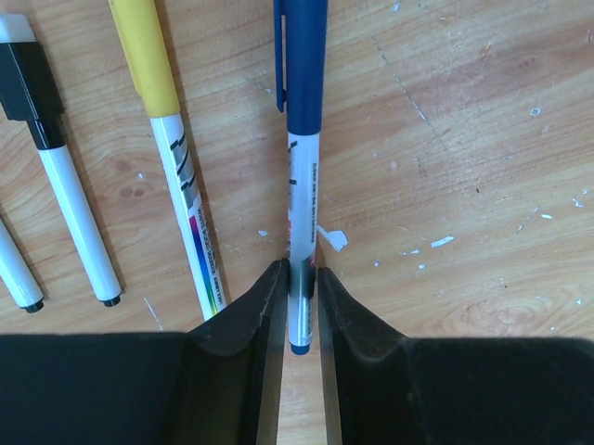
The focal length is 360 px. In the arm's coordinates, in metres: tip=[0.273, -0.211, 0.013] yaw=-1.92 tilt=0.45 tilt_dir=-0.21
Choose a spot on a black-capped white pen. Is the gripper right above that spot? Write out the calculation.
Black-capped white pen: pixel (56, 176)
Going straight down, the gripper lands at: (300, 270)
Gap right in the picture ≈ -0.088 m
Gap up in the picture ≈ 0.040 m
Picture right, in the arm's axes = (cos(yaw), sin(yaw)) = (cos(-1.92), sin(-1.92)) = (-0.342, -0.940)
Picture up, in the arm's axes = (-sin(yaw), cos(yaw)) = (0.940, -0.342)
Move = gap right · picture right + gap up · picture up = -0.088 · (-0.342, -0.940) + 0.040 · (0.940, -0.342) = (0.068, 0.069) m
New position = tip + move = (0.273, -0.211) + (0.068, 0.069) = (0.341, -0.142) m
Length of the move = √(0.068² + 0.069²) = 0.097 m
Lined up (within 0.02 m)? 0.097 ≥ 0.02, so no
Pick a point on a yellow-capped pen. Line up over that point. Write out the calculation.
Yellow-capped pen: pixel (172, 158)
Going straight down, the gripper lands at: (300, 270)
Gap right in the picture ≈ -0.043 m
Gap up in the picture ≈ 0.048 m
Picture right, in the arm's axes = (cos(yaw), sin(yaw)) = (cos(-1.92), sin(-1.92)) = (-0.342, -0.940)
Picture up, in the arm's axes = (-sin(yaw), cos(yaw)) = (0.940, -0.342)
Move = gap right · picture right + gap up · picture up = -0.043 · (-0.342, -0.940) + 0.048 · (0.940, -0.342) = (0.060, 0.024) m
New position = tip + move = (0.273, -0.211) + (0.060, 0.024) = (0.333, -0.187) m
Length of the move = √(0.060² + 0.024²) = 0.065 m
Lined up to begin with (within 0.02 m)? 0.065 ≥ 0.02, so no
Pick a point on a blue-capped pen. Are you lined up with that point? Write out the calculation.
Blue-capped pen: pixel (301, 138)
Going straight down, the gripper lands at: (300, 270)
Gap right in the picture ≈ 0.003 m
Gap up in the picture ≈ 0.060 m
Picture right, in the arm's axes = (cos(yaw), sin(yaw)) = (cos(-1.92), sin(-1.92)) = (-0.342, -0.940)
Picture up, in the arm's axes = (-sin(yaw), cos(yaw)) = (0.940, -0.342)
Move = gap right · picture right + gap up · picture up = 0.003 · (-0.342, -0.940) + 0.060 · (0.940, -0.342) = (0.055, -0.023) m
New position = tip + move = (0.273, -0.211) + (0.055, -0.023) = (0.328, -0.234) m
Length of the move = √(0.055² + (-0.023)²) = 0.060 m
Lined up (within 0.02 m)? 0.060 ≥ 0.02, so no
